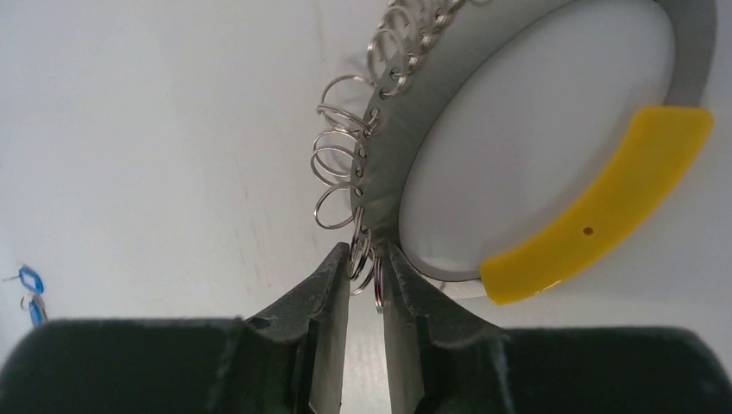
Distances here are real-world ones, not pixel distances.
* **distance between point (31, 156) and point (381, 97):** 36.0 centimetres
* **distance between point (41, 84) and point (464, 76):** 33.0 centimetres
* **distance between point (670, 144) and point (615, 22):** 3.7 centimetres
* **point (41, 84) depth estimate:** 28.4 centimetres
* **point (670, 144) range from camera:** 9.8 centimetres
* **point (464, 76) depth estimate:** 12.5 centimetres
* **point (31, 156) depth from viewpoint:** 32.7 centimetres
